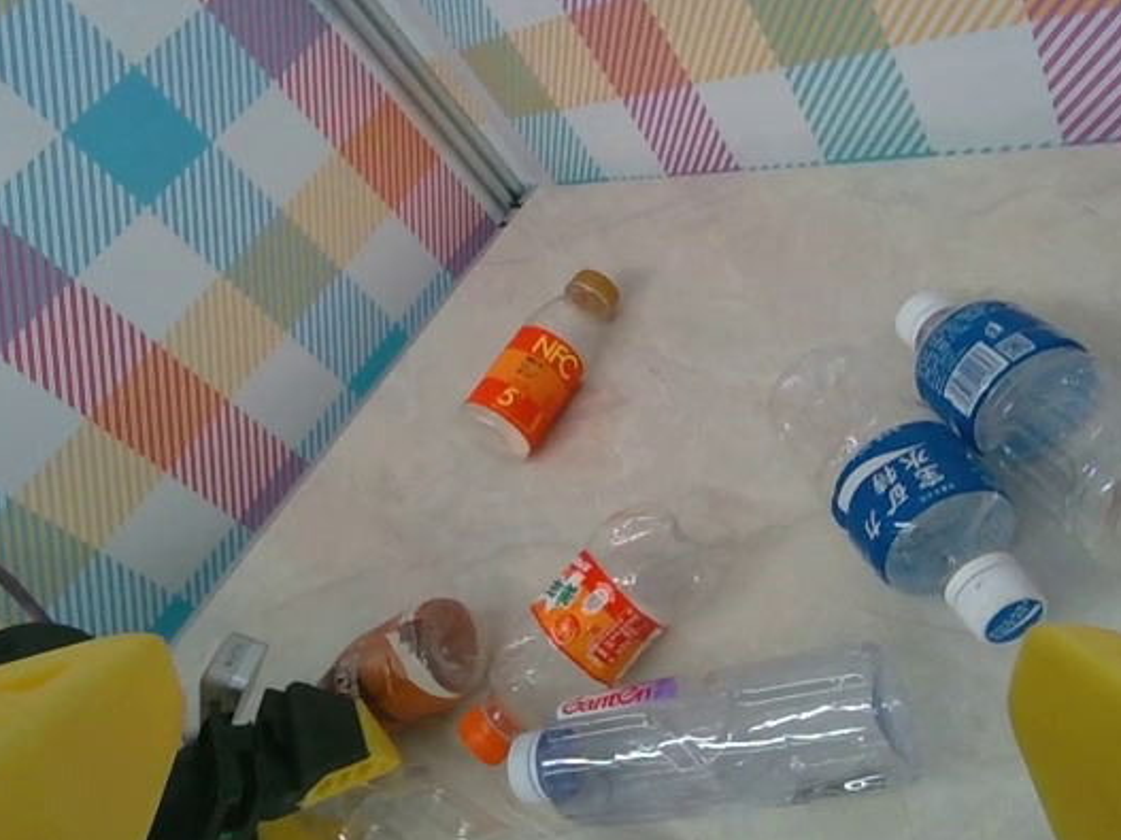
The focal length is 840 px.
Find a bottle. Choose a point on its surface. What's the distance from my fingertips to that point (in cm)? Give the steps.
Where the fingertips would meet: at (592, 673), depth ≈ 9.3 cm
Bottle: at (520, 396), depth ≈ 57.5 cm
Forward = object depth - fingertip depth = 57.5 - 9.3 = 48.2 cm
Right of the fingertips ≈ -4.2 cm
Down from the fingertips ≈ -0.9 cm
Total distance = √(forward² + right² + down²) = √(48.2² + (-4.2)² + (-0.9)²) = 48.4 cm
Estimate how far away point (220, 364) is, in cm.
80.5
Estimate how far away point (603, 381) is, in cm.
61.7
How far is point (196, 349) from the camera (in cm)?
78.8
